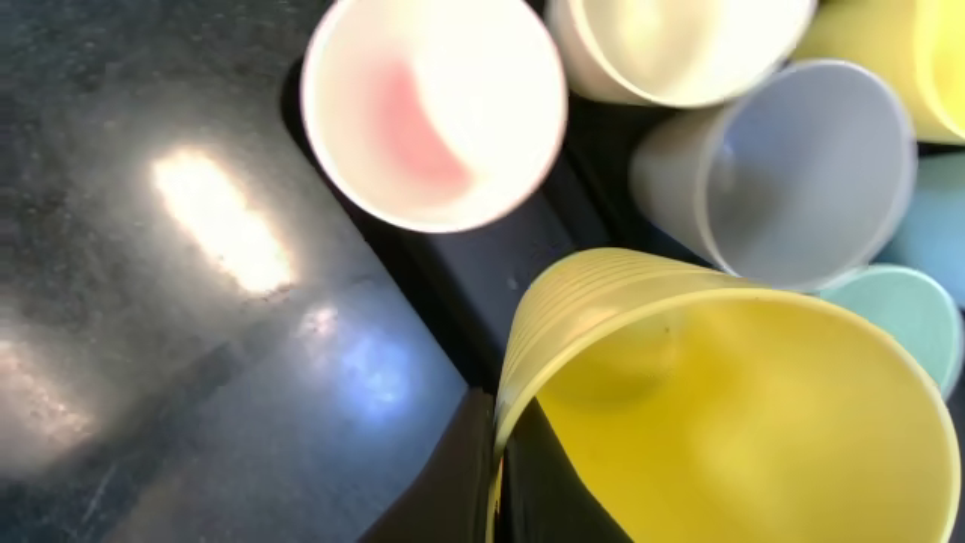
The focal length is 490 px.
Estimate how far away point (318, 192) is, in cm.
22.7
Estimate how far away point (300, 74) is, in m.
0.22
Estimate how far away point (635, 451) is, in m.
0.14
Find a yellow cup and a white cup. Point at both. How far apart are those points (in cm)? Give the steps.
Yellow cup: at (748, 417), depth ≈ 12.0 cm
White cup: at (433, 83), depth ≈ 15.9 cm
Gap in the image plane ≈ 12.7 cm
Depth gap = 15.9 - 12.0 = 3.9 cm
Distance = sqrt(gap in the image plane^2 + depth gap^2) = sqrt(12.7^2 + 3.9^2) = 13.3 cm
